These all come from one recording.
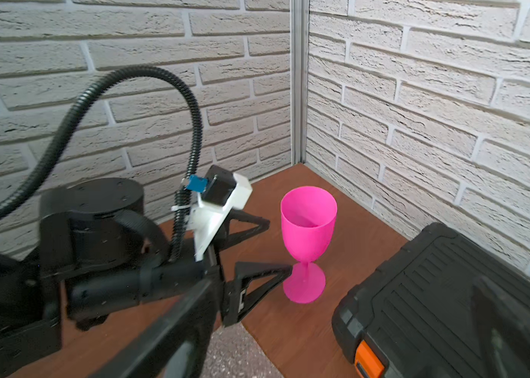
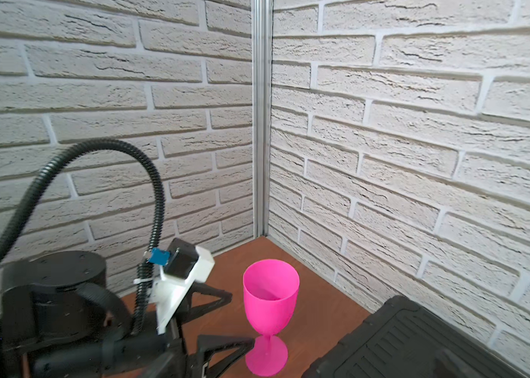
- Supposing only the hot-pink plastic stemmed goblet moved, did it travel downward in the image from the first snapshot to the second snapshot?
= yes
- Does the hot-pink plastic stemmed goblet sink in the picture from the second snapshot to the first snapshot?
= no
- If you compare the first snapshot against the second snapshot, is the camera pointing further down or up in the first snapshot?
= down
